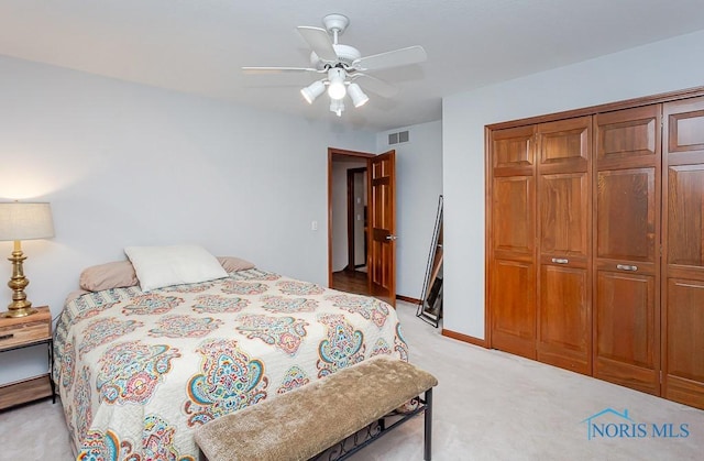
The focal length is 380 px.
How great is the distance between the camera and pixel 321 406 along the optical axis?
1.61 m

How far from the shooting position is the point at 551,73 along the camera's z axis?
9.82 ft

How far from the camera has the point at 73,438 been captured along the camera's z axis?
1.96 metres

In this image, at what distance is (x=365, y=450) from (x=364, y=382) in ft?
1.60

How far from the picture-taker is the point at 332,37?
2.30 m

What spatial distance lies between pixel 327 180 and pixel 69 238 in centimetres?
265

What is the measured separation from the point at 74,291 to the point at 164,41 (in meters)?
2.00

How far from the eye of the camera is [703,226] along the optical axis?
92.4 inches

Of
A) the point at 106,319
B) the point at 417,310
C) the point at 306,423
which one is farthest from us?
the point at 417,310

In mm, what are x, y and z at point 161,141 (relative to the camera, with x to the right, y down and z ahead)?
(-1707, -797, 3357)

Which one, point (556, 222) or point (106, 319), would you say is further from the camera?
point (556, 222)

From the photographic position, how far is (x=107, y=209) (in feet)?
10.1

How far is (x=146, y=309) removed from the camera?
225 cm

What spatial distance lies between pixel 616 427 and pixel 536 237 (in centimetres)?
142

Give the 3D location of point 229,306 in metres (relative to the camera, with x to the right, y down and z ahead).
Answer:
(-0.75, 0.47, 2.30)

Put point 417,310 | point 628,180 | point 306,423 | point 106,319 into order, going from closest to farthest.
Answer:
point 306,423, point 106,319, point 628,180, point 417,310

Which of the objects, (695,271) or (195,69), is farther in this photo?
(195,69)

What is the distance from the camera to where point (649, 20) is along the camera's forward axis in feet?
7.25

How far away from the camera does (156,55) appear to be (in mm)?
2643

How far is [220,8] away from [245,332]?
5.66ft

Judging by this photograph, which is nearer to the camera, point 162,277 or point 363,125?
point 162,277

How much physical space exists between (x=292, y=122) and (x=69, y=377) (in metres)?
3.15

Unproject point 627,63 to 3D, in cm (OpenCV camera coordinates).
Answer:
(193, -117, 263)
